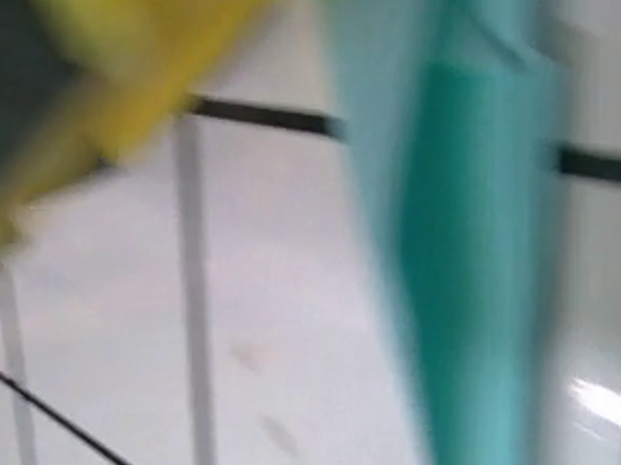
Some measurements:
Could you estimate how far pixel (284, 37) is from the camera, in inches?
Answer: 5.8 in
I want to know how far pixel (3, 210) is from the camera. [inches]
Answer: 2.4 in
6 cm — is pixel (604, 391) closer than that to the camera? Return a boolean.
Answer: false
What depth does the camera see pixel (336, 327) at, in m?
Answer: 0.152 m
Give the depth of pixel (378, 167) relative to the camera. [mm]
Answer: 135 mm
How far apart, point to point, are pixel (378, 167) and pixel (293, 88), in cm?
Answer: 2.4 cm
